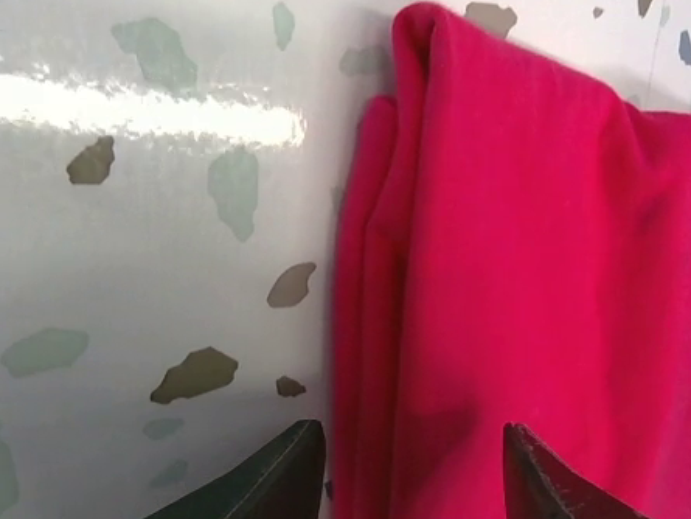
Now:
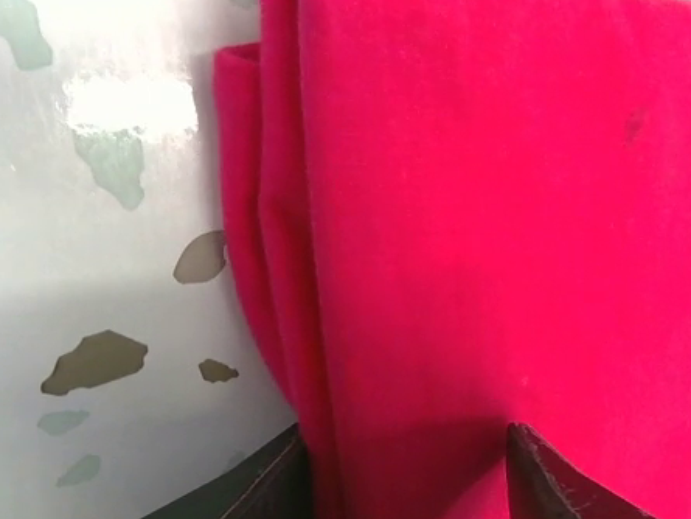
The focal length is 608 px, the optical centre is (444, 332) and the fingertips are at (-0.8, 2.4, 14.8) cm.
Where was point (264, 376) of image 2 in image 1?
[324, 394]
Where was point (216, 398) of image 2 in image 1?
[285, 412]
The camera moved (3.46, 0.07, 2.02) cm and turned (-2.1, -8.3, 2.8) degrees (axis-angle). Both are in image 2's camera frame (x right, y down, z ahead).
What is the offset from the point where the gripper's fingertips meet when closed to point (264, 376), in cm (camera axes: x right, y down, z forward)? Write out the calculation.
In image 1: (324, 394)
Lens distortion: small
Without the rotation = (324, 394) rotated by (2.1, 8.3, -2.8) degrees = (416, 374)
Disparity in x = 416 − 264 = 152 px
Pixels from centre = 416 − 444 = -28 px
Depth = (focal length × move right − pixels from centre × move ahead) / disparity = (608 × 3.46 − (-28) × 2.02) / 152 = (2103.68 − (-56.56)) / 152 = 2160.24 / 152 = 14.2 cm
Right of the camera = (x − centre x) × depth / focal length = (264 − 444) × 14.2 / 608 = -4.2 cm
Down from the camera = (y − centre y) × depth / focal length = (376 − 332) × 14.2 / 608 = 1.0 cm
From the fingertips = (right, down, depth) − fingertips = (-4.2, 1.0, 14.2) − (-0.8, 2.4, 14.8) = (-3.4, -1.4, -0.6) cm
Between the fingers? maybe
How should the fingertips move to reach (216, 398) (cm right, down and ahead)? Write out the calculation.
In image 1: (285, 412)
Lens distortion: small
Without the rotation = (285, 412) rotated by (2.1, 8.3, -2.8) degrees = (380, 393)
Disparity in x = 380 − 216 = 164 px
Pixels from centre = 380 − 444 = -64 px
Depth = (focal length × move right − pixels from centre × move ahead) / disparity = (608 × 3.46 − (-64) × 2.02) / 164 = (2103.68 − (-129.28)) / 164 = 2232.96 / 164 = 13.6 cm
Right of the camera = (x − centre x) × depth / focal length = (216 − 444) × 13.6 / 608 = -5.1 cm
Down from the camera = (y − centre y) × depth / focal length = (398 − 332) × 13.6 / 608 = 1.5 cm
From the fingertips = (right, down, depth) − fingertips = (-5.1, 1.5, 13.6) − (-0.8, 2.4, 14.8) = (-4.3, -0.9, -1.2) cm
Between the fingers? maybe
